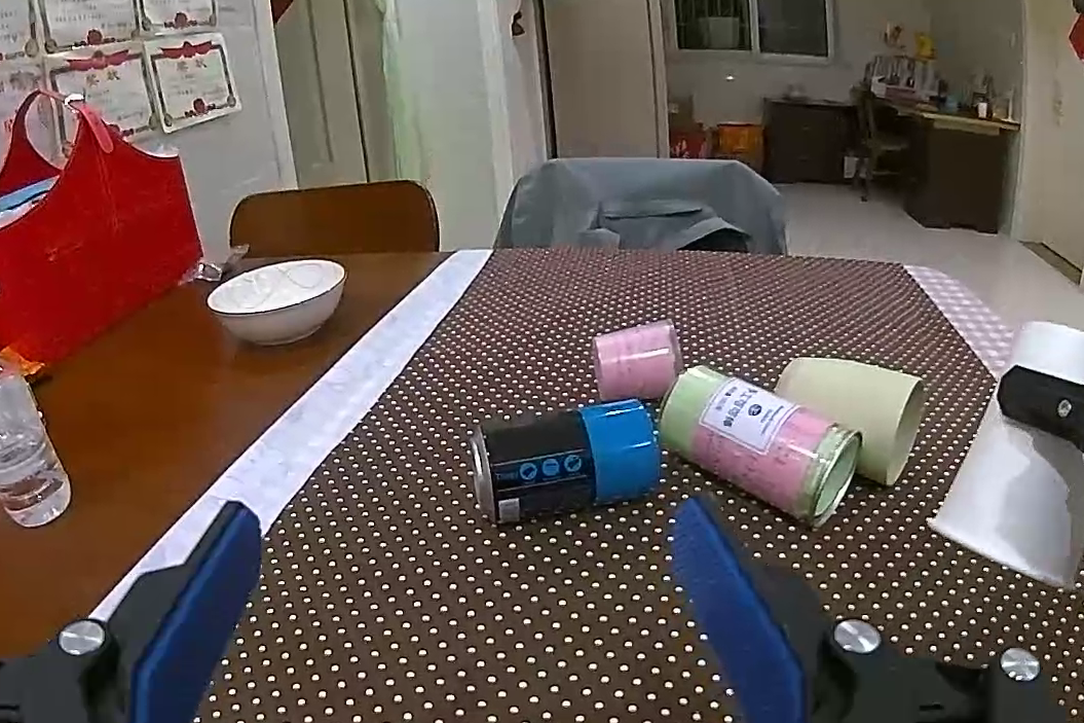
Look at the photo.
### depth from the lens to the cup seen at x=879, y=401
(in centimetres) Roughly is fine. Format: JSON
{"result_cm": 35}

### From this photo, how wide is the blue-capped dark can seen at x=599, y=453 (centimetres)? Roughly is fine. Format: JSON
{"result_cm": 6}

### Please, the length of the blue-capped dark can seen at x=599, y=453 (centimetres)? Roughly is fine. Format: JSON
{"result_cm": 12}

